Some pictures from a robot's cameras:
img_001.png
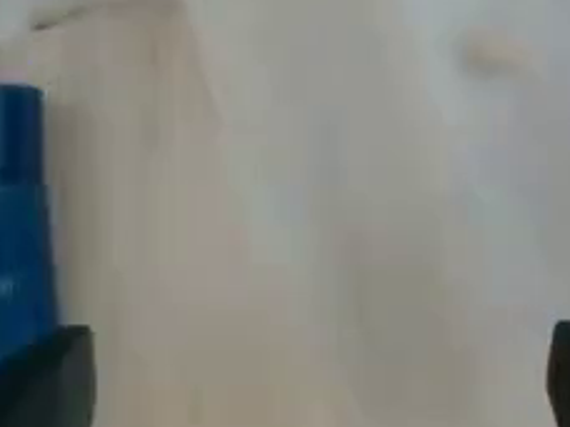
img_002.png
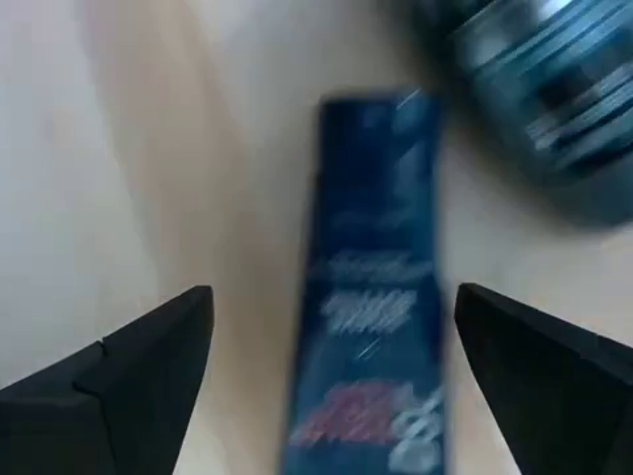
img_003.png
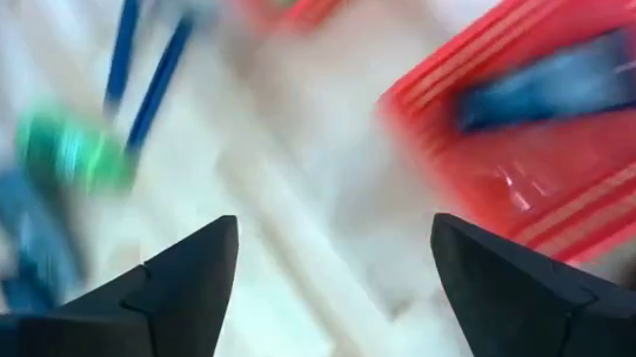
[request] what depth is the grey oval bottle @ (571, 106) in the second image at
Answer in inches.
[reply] I'd estimate 3.4 in.
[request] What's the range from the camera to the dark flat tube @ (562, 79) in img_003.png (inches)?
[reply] The depth is 8.0 in.
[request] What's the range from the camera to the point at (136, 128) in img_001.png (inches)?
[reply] Around 6.4 in.
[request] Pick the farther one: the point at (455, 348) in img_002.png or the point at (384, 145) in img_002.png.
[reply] The point at (455, 348) in img_002.png is farther.
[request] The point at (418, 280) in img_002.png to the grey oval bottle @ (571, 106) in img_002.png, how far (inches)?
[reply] Roughly 1.8 in.
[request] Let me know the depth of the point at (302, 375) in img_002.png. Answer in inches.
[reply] About 4.1 in.
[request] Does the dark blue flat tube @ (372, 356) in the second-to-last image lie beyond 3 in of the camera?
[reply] Yes.
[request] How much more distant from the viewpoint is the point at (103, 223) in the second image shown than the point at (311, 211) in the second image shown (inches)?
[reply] I'd say 1.1 in.
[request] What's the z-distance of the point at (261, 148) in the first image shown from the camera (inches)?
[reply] The point at (261, 148) in the first image shown sits about 6.3 in away.
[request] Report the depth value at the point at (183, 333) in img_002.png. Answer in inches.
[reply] Somewhere near 3.3 in.
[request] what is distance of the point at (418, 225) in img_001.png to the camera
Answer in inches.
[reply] 6.1 in, roughly.
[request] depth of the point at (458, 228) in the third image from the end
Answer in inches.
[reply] Estimated at 6.1 in.
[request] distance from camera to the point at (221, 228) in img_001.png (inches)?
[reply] Somewhere near 6.3 in.
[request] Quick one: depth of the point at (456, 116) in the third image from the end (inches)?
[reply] Depth: 6.2 in.
